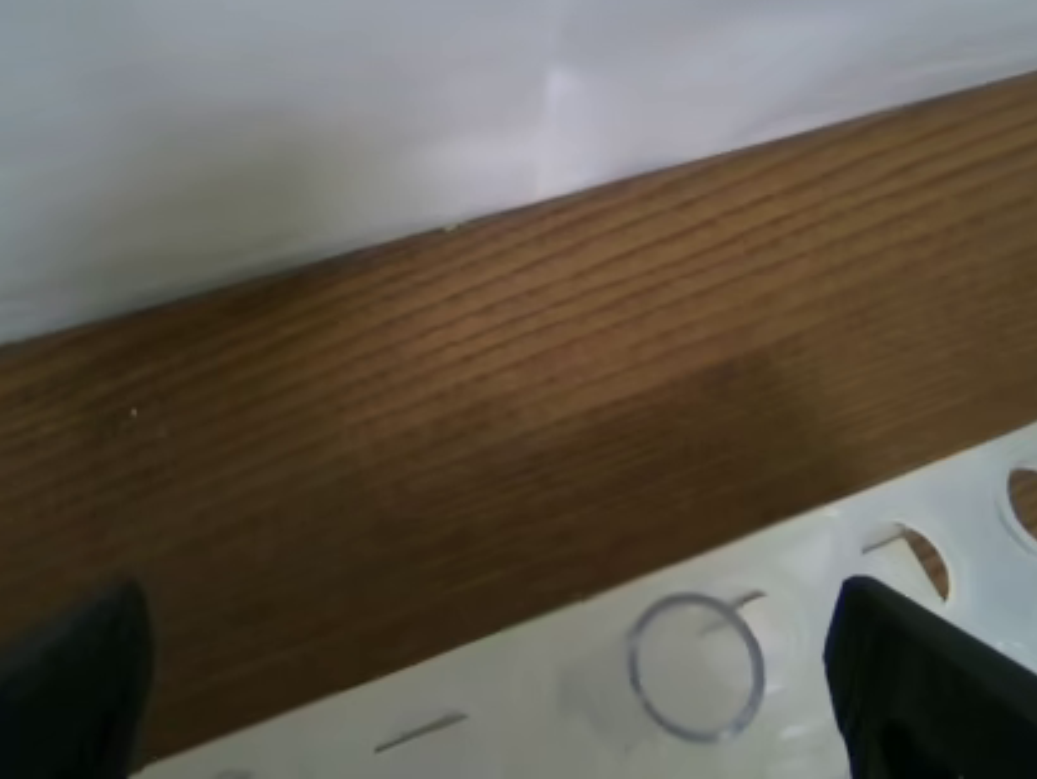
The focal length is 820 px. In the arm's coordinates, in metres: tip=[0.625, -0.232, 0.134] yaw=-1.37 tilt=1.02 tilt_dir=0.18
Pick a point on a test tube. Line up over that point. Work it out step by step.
Test tube: pixel (696, 658)
Where the gripper would land: (486, 684)
Offset right in the picture ≈ 0.035 m
Offset up in the picture ≈ 0.006 m
Picture right, in the arm's axes = (cos(yaw), sin(yaw)) = (cos(-1.37), sin(-1.37)) = (0.199, -0.980)
Picture up, in the arm's axes = (-sin(yaw), cos(yaw)) = (0.980, 0.199)
Move = offset right × picture right + offset up × picture up = 0.035 × (0.199, -0.980) + 0.006 × (0.980, 0.199) = (0.013, -0.033) m
Target = tip + move = (0.625, -0.232) + (0.013, -0.033) = (0.638, -0.265) m
Distance to move = √(0.013² + (-0.033)²) = 0.035 m
Lined up before moving (within 0.02 m)? 0.035 ≥ 0.02, so no
